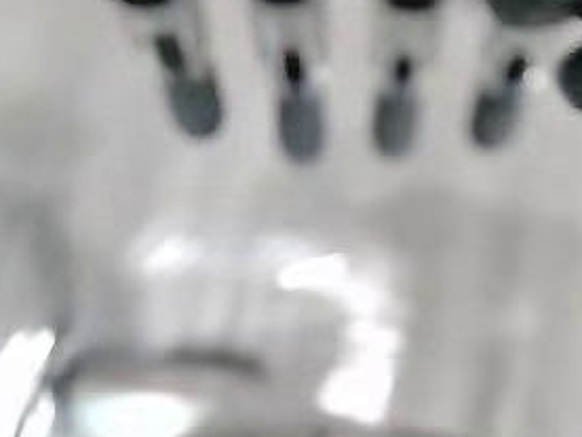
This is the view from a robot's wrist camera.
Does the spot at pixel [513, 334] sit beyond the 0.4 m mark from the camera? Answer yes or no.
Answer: yes
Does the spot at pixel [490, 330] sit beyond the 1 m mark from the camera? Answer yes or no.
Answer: no
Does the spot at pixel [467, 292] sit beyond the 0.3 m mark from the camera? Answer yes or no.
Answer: yes
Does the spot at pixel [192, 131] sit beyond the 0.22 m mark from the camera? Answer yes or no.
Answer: no
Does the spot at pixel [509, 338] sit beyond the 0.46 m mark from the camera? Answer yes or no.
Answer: yes
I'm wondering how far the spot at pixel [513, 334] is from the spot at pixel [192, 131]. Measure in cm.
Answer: around 50.5 cm
